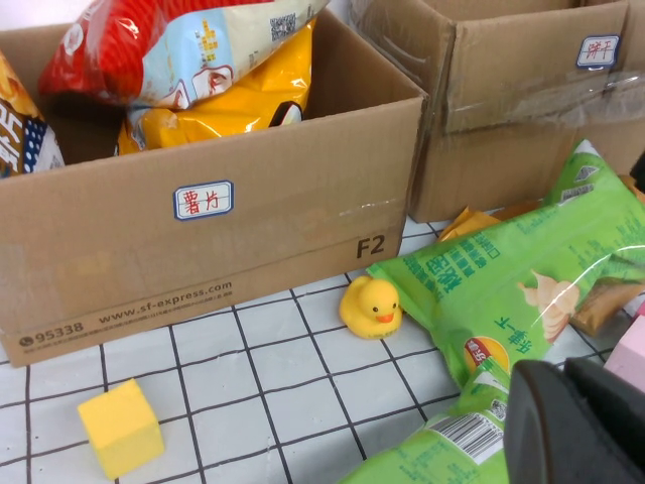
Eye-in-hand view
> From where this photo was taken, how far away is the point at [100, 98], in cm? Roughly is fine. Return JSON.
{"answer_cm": 41}
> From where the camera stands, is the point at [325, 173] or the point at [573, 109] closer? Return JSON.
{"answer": "point at [325, 173]"}
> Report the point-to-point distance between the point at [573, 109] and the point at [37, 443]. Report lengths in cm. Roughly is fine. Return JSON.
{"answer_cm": 48}
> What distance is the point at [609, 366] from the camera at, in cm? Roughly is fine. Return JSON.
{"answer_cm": 42}
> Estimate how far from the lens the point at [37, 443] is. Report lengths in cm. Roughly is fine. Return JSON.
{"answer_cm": 38}
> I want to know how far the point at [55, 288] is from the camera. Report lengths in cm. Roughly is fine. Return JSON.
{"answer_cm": 38}
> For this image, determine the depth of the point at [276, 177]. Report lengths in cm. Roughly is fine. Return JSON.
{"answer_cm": 40}
